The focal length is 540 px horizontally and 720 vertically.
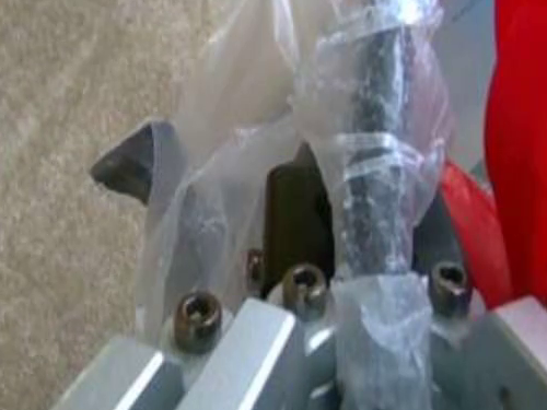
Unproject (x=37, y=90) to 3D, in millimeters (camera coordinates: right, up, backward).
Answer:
(-208, 77, -477)

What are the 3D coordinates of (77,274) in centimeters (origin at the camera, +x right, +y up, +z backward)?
(-15.0, -4.0, -41.9)

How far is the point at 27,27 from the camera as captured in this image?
19.71 inches

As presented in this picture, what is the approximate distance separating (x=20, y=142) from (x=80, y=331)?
13.9 centimetres

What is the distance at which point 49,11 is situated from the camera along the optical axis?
0.515 meters

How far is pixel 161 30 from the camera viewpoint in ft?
1.755

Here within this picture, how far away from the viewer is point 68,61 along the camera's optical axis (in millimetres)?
496

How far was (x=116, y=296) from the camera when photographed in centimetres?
41.9

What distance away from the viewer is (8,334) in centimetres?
39.1

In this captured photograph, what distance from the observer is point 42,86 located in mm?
479

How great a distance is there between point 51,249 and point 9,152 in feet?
0.257

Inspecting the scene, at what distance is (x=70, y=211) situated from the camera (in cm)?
43.8

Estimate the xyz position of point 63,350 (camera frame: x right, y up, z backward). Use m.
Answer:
(-0.150, -0.078, -0.395)

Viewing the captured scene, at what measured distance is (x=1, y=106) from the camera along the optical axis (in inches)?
18.18
